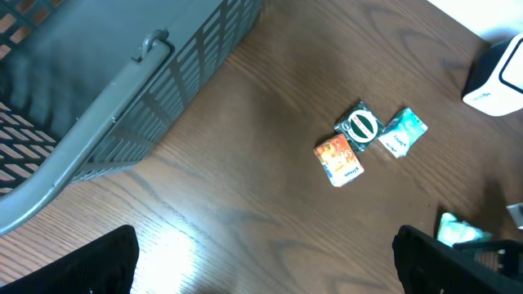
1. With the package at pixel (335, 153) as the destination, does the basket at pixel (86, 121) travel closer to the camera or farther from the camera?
farther
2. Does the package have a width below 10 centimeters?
yes
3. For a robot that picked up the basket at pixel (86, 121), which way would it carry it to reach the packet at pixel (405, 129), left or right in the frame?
right
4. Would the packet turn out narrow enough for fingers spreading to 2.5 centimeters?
no
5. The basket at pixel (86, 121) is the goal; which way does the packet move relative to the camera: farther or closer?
closer
